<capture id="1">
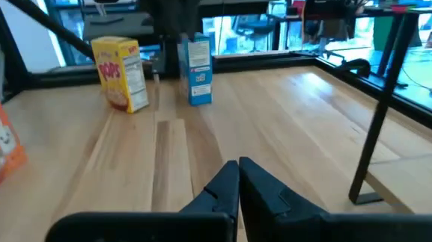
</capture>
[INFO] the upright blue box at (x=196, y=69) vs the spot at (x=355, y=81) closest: The upright blue box at (x=196, y=69)
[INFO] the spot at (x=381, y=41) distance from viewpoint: 325.6cm
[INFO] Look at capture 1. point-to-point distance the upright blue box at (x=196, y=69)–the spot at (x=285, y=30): 324.7cm
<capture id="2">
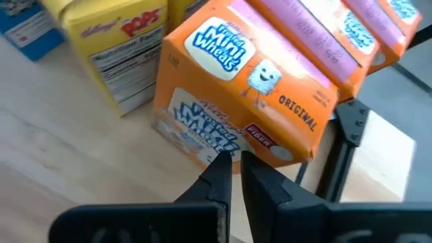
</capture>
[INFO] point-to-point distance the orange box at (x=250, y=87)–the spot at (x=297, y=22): 4.1cm
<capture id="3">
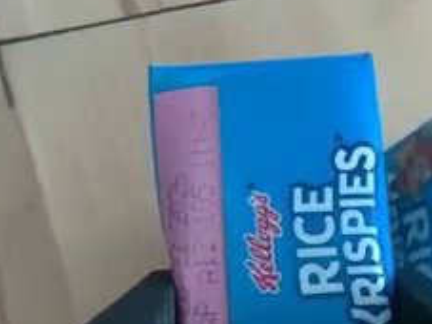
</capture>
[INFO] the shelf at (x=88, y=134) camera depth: 24.3cm
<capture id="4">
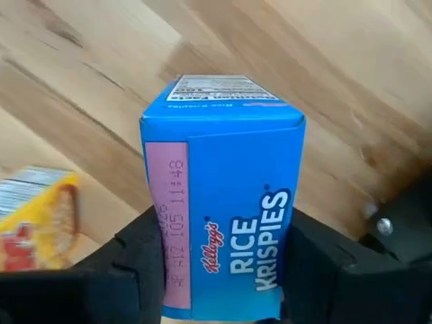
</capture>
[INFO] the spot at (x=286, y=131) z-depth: 7.9cm
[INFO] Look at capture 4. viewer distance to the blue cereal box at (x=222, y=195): 8.5cm
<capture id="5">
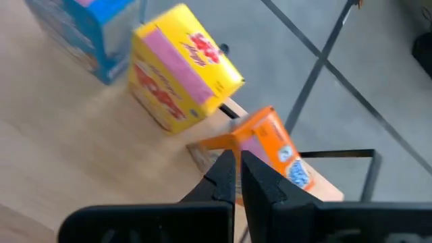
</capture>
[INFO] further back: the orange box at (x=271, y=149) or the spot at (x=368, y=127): The spot at (x=368, y=127)
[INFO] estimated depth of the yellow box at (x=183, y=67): 14.1cm
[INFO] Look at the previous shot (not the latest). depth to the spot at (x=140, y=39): 20.6cm
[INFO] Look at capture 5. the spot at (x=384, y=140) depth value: 189.6cm
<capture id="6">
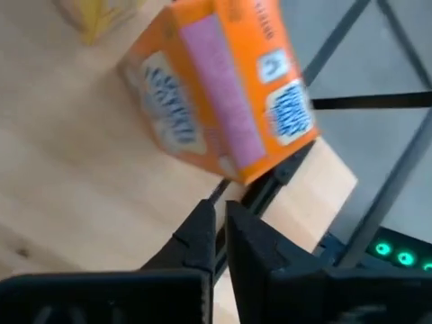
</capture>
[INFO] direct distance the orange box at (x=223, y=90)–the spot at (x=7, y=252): 23.3cm
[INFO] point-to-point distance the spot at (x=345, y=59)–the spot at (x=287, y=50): 159.2cm
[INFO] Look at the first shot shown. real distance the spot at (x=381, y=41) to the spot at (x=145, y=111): 381.5cm
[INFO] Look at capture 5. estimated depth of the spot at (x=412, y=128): 211.6cm
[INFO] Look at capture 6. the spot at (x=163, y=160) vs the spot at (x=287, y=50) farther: The spot at (x=163, y=160)
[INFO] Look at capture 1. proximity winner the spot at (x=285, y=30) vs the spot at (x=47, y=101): The spot at (x=47, y=101)
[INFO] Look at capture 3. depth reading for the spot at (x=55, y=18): 30.1cm
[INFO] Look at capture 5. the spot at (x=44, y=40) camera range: 22.0cm
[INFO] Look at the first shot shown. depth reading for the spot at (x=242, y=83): 55.7cm
